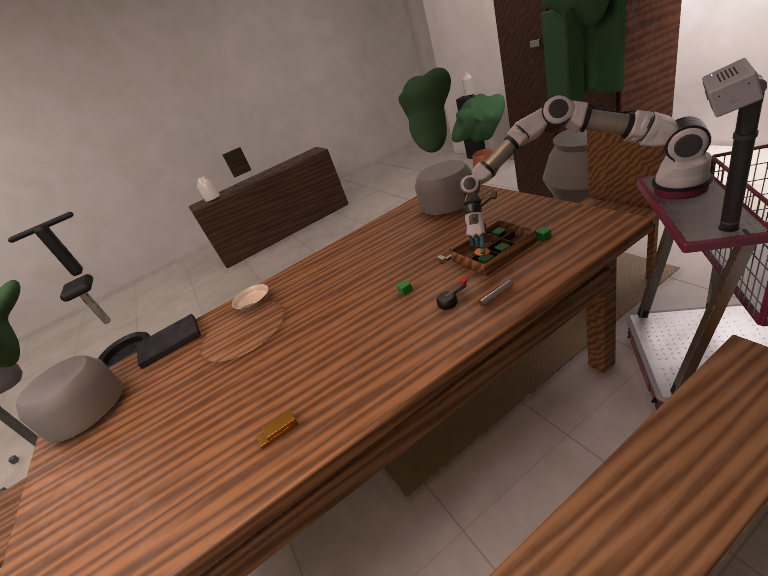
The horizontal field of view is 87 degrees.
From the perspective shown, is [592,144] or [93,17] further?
[93,17]

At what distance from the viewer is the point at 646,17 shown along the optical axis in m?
2.37

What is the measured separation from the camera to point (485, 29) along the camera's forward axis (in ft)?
12.59

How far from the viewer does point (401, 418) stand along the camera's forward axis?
3.758ft

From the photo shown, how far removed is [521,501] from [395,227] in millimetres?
1349

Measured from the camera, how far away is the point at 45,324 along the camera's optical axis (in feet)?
15.05

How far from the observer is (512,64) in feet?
9.79

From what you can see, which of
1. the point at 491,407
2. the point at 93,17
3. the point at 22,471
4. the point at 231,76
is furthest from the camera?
the point at 231,76

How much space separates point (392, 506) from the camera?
1.71m

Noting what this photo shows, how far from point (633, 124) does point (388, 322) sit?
106.1 centimetres

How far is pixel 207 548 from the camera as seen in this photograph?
3.153 feet

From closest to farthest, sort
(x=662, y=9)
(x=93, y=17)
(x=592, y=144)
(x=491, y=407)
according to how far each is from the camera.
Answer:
(x=491, y=407)
(x=592, y=144)
(x=662, y=9)
(x=93, y=17)

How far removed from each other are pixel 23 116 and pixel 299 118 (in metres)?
2.80

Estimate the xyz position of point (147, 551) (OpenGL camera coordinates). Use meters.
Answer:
(-0.591, -0.658, -1.002)

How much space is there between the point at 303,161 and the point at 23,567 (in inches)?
155.70

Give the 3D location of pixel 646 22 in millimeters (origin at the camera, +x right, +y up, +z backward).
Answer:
(1558, 1576, -2383)

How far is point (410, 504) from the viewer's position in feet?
5.56

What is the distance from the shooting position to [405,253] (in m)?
1.83

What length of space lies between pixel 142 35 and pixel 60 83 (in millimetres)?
935

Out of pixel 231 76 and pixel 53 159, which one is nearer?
pixel 53 159

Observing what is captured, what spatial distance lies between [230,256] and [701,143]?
4.08 m

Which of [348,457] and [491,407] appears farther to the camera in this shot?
[491,407]

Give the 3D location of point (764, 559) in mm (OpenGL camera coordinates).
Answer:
(1164, -831, -1228)
